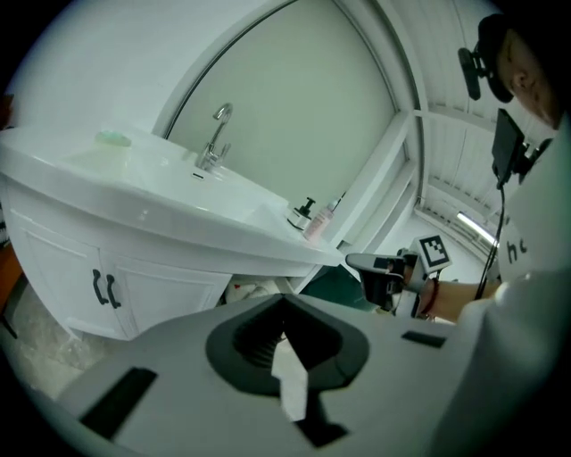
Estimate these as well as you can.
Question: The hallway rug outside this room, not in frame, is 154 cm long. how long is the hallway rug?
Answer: The hallway rug is 154 cm long.

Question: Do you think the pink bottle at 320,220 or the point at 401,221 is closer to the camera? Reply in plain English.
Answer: The pink bottle at 320,220 is nearer.

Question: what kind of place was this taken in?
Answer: It looks like a washroom-style area with a white sink vanity and a mirror.

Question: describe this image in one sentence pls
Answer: A tilted fisheye view of a white bathroom vanity with a chrome faucet and a mirror above it, with a black and grey gripper in the foreground and a person in a cap holding another device at the right.

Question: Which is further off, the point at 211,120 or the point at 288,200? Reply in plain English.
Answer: Probably the point at 288,200.

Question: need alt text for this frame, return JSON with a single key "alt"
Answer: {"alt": "Fisheye wrist-camera view of a white sink vanity with a chrome faucet, bottles on the counter, and a person at the right"}

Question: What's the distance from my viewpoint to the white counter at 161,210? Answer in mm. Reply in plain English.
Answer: Somewhere near 135 mm.

